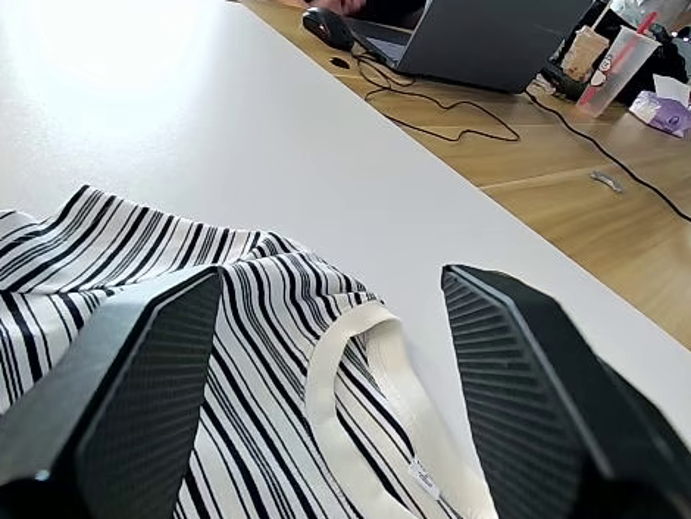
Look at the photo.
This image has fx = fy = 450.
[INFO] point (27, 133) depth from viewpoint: 11.8 inches
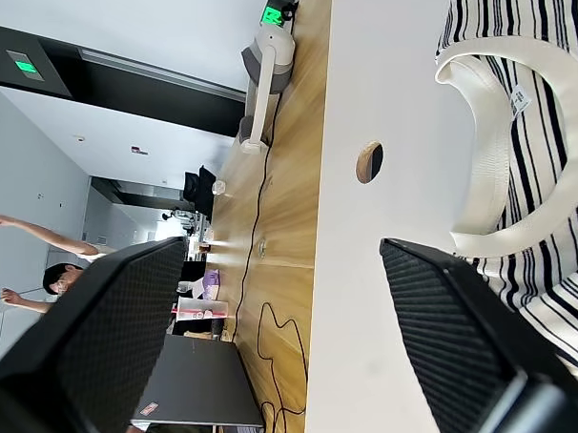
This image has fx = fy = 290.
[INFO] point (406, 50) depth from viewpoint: 12.0 inches
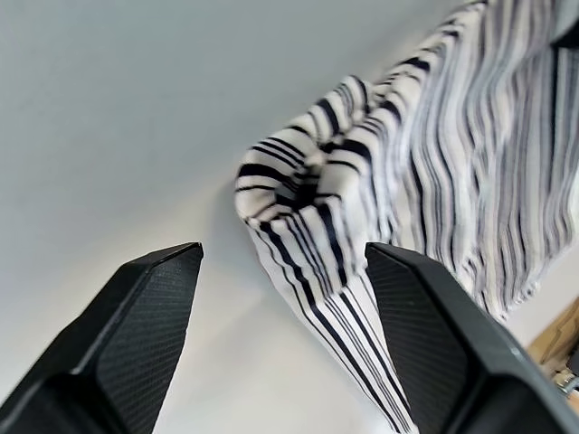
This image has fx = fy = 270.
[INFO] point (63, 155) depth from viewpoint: 3.7 inches
